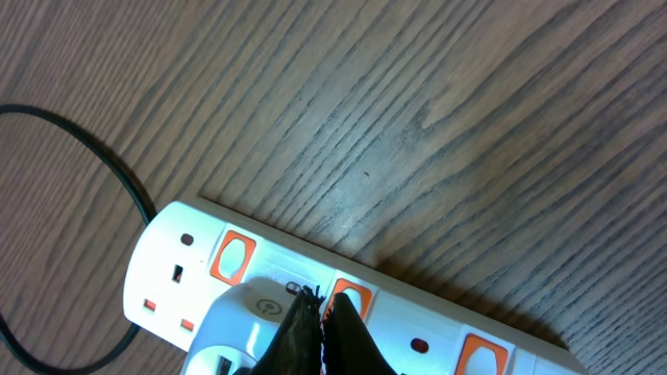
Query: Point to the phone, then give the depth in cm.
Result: I can't see the phone here.
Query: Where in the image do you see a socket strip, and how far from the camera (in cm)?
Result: (261, 259), 15.1 centimeters
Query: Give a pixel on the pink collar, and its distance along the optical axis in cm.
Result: There isn't a pink collar in this view.
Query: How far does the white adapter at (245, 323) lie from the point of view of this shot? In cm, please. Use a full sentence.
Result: The camera's distance to the white adapter at (245, 323) comes out to 11.7 centimeters.
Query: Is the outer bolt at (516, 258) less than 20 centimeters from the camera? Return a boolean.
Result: I can't answer that: there isn't an outer bolt in the photo.
